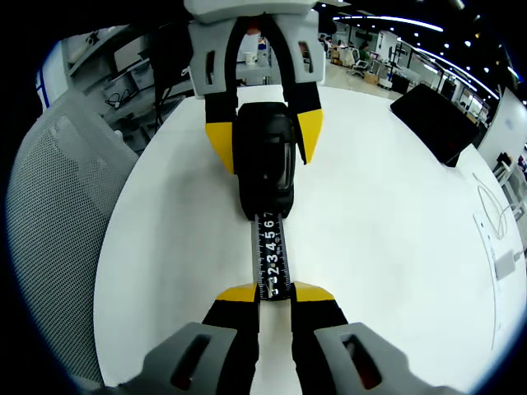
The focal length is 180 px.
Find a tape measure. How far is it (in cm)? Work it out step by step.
Position in the image: (272, 254)
Edges: (256, 257), (286, 255)
Apparent span = sqrt((286 - 256)^2 + (257 - 255)^2) = 30 px
Actual span: about 2.3 cm
Depth = focal length * actual span / apparent span = 180 * 2.3 / 30 = 13.8 cm
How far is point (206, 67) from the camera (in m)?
0.088
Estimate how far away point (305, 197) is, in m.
0.172
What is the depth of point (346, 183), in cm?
18.4
